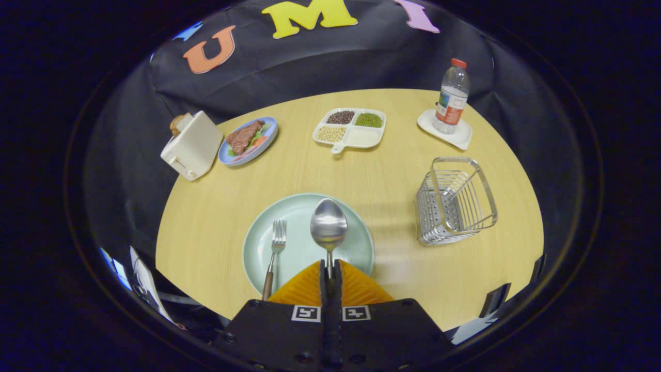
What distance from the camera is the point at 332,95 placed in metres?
0.516

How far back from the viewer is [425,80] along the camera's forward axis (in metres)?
0.528

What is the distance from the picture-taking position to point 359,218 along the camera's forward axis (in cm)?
22.2

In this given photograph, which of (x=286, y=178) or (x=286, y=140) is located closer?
(x=286, y=178)

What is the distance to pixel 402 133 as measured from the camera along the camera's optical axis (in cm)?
34.7

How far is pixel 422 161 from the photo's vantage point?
294mm

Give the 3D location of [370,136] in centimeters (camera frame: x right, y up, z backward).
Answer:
(7.6, 13.2, -33.5)

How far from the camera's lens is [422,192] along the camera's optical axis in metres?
0.221

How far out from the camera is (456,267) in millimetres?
173

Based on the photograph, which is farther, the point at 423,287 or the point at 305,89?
the point at 305,89

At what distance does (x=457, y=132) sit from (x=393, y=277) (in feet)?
1.343

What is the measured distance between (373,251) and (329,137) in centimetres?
27.8

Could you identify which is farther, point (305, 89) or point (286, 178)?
point (305, 89)

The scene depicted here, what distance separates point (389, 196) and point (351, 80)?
2.135 ft

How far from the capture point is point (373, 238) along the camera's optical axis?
22.8 cm

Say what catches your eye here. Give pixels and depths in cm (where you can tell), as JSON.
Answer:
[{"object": "pale green plate", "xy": [356, 248], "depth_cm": 21.6}, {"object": "clear water bottle", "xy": [452, 95]}, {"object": "cream toaster", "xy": [192, 146]}, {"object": "light wood-grain table", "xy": [206, 217], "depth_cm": 30.3}, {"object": "white coaster", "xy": [459, 136], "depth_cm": 31.0}]

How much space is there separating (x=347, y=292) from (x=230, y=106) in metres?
0.941

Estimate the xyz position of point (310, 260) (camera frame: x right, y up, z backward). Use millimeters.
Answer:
(-36, -116, -220)
